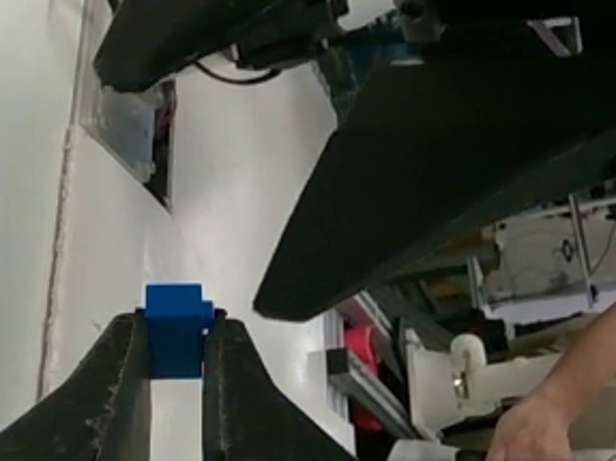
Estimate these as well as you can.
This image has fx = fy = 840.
Judging by eye, the spot at (365, 329) is 42 inches from the camera.
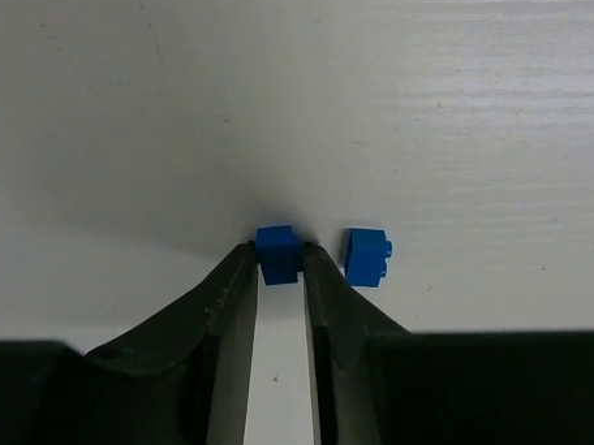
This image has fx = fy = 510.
Judging by eye, the spot at (541, 249) is 6 inches from the camera.
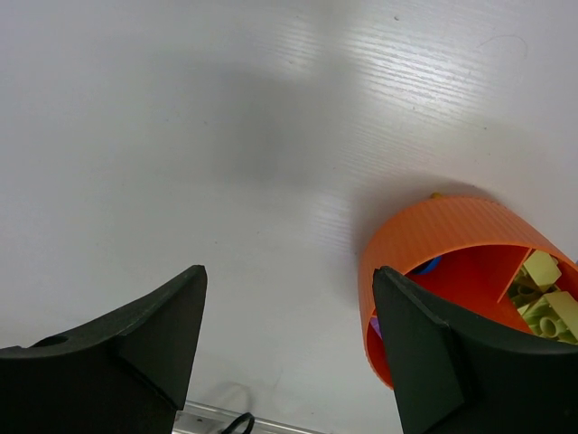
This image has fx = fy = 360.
Judging by eye, the spot at (480, 137) is 11 inches from the camera.
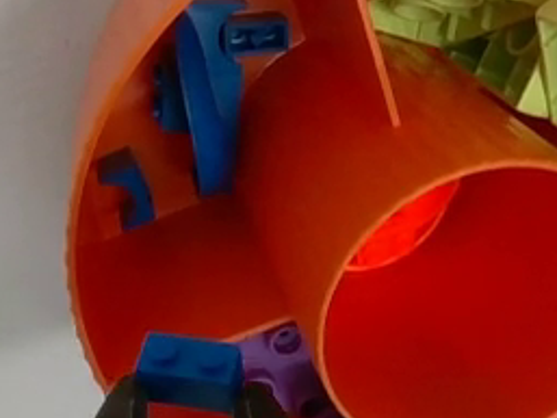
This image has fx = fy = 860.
Judging by eye, the spot at (215, 386) is 5 inches from the camera.
